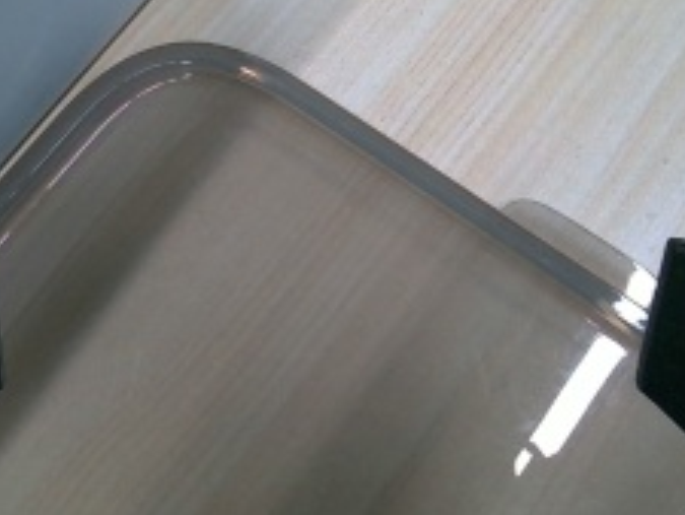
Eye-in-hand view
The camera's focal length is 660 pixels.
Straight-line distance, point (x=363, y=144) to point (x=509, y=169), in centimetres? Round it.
Best guess: 4 cm.
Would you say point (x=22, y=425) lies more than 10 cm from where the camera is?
Yes
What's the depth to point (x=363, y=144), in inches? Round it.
Around 6 in.
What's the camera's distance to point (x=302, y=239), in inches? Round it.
The depth is 6 in.
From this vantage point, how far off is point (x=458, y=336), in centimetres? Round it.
Around 15 cm.
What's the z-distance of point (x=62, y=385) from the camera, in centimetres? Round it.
The camera is 14 cm from point (x=62, y=385).
